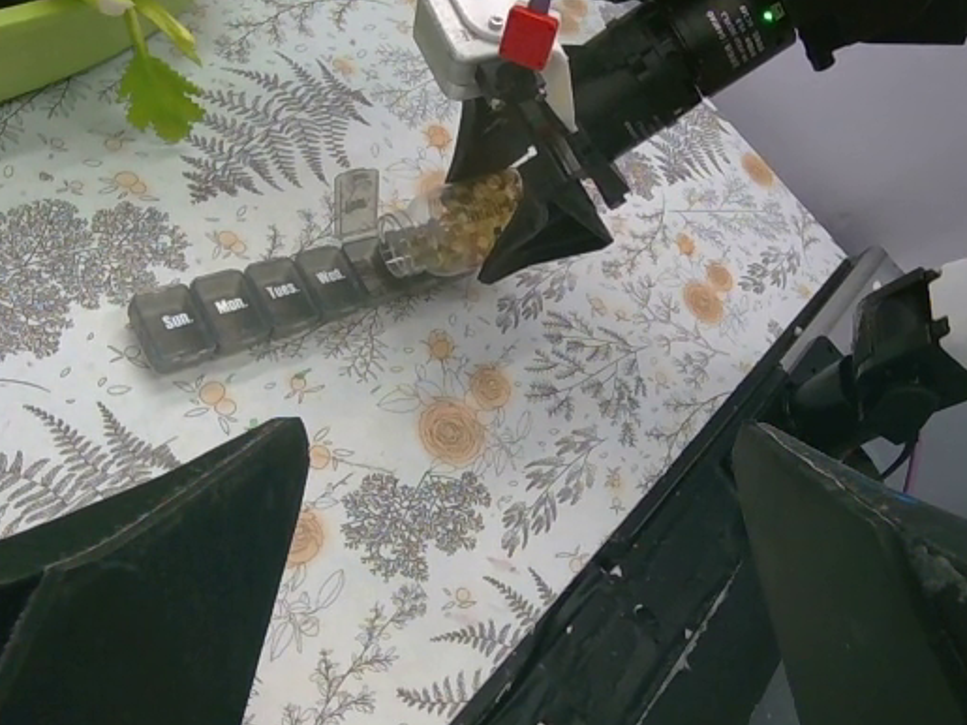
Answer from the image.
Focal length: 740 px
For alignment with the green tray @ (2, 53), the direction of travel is left.
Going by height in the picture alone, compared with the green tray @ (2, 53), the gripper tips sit lower.
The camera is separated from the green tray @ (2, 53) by 33.1 cm.
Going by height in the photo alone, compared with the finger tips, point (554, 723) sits lower.
